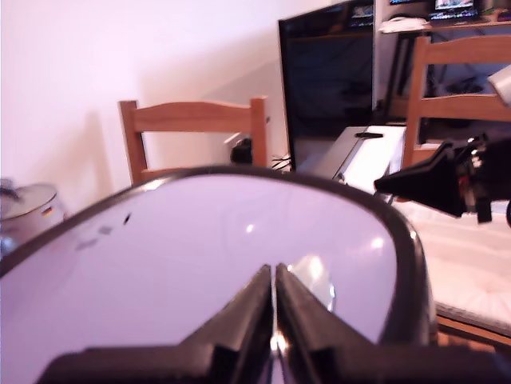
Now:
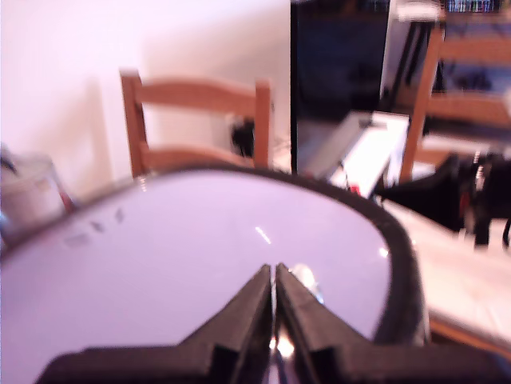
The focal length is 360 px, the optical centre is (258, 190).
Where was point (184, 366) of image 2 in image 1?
on the gripper
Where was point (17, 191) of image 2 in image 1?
[23, 217]
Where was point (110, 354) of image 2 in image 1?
on the gripper
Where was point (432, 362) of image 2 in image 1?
on the gripper
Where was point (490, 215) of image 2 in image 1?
[490, 194]
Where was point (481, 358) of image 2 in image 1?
on the gripper
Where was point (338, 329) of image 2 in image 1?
on the gripper
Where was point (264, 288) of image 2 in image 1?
on the gripper
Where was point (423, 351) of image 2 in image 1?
on the gripper
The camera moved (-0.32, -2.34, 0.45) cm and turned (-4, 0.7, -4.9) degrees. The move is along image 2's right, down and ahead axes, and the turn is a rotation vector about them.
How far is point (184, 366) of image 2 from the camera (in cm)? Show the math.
In image 1: it moves with the camera, so can't triangulate
Depth by eye ~ 5.4 cm
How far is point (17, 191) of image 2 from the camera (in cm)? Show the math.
In image 1: (23, 217)
Lens distortion: small
With the camera's turn undone = (23, 217) rotated by (4, -0.7, 4.9) degrees = (16, 171)
Disparity in y = 171 - 191 = -20 px
Pixels from centre = 171 - 190 = -19 px
Depth = (focal length * move down - pixels from centre * move ahead) / disparity = (360 * (-2.34) - (-19) * 0.45) / (-20) = (-842.4 - (-8.55)) / (-20) = -833.85 / (-20) = 41.7 cm
